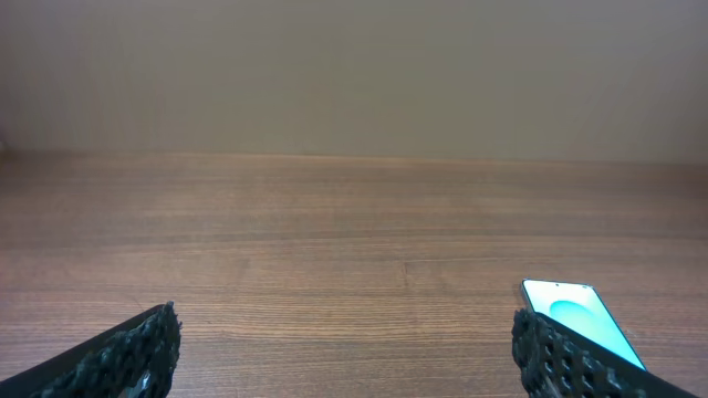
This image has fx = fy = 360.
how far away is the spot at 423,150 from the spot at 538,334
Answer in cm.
56.3
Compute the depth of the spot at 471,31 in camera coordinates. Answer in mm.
538
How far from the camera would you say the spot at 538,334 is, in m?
0.089
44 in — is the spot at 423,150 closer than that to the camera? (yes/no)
Yes.
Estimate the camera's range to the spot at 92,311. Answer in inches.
12.2
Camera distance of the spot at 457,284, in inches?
14.1
